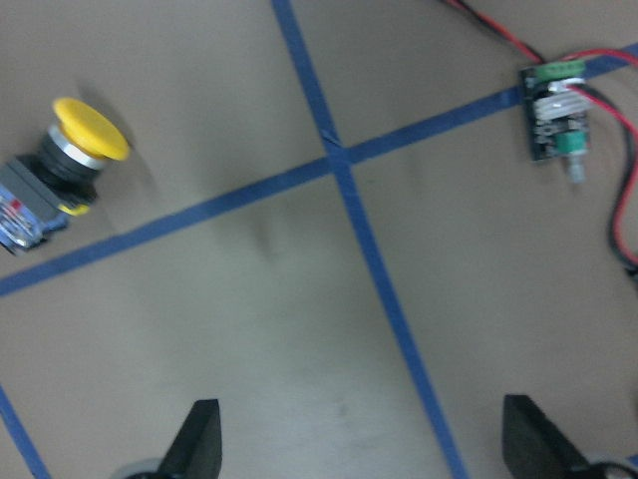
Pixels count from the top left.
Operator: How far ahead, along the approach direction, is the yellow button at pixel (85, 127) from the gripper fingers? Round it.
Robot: roughly 7cm
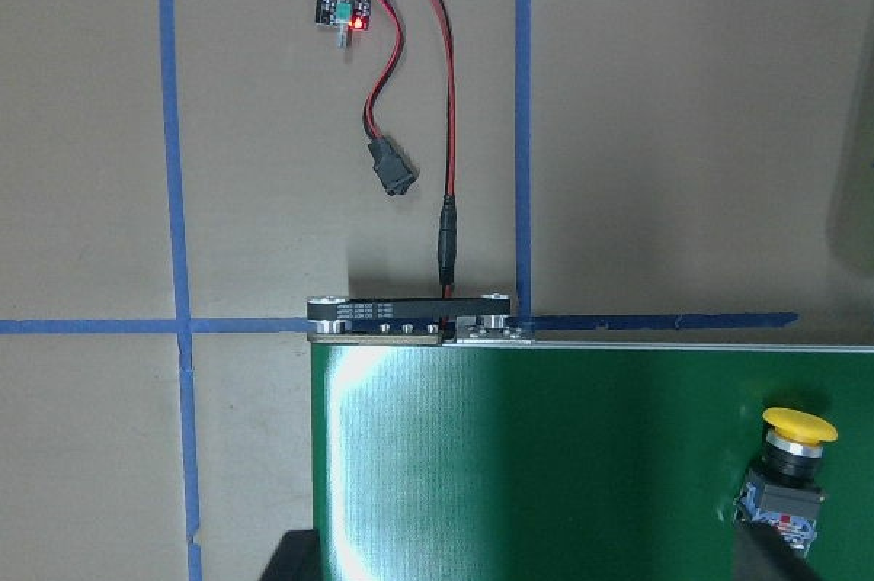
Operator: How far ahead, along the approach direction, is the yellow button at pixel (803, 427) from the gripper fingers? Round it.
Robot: roughly 21cm
